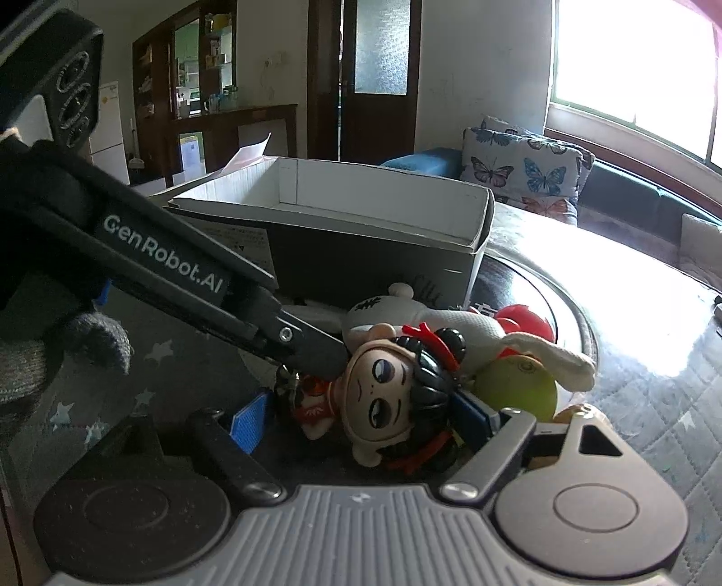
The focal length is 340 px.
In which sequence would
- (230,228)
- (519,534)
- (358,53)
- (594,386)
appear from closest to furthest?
(519,534) < (594,386) < (230,228) < (358,53)

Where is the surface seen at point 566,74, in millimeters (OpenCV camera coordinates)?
(1495, -1744, 1632)

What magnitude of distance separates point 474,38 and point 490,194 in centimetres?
183.5

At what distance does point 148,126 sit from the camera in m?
3.251

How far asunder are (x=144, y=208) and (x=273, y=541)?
7.2 centimetres

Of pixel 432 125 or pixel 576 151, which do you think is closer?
pixel 576 151

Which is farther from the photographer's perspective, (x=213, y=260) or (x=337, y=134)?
(x=337, y=134)

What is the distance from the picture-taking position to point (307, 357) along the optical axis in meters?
0.126

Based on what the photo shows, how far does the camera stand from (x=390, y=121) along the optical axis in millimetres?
2150

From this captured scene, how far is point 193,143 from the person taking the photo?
3648mm

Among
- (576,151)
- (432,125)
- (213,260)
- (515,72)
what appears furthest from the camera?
(432,125)

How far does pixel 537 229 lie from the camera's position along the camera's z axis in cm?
44.2

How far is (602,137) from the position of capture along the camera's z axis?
162.9 cm

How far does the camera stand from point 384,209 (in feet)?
1.297

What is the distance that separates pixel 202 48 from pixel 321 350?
3.769 meters

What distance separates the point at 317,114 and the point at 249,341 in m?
2.570

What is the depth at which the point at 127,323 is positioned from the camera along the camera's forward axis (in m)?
0.235

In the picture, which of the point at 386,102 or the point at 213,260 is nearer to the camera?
the point at 213,260

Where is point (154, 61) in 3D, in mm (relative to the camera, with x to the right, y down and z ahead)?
(-2536, -3080, 2615)

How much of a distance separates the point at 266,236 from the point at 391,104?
2.363 m

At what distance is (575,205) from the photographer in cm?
127.2

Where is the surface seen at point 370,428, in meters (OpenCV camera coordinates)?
(0.004, 0.047, 0.130)

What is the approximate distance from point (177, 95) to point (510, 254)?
4734 millimetres
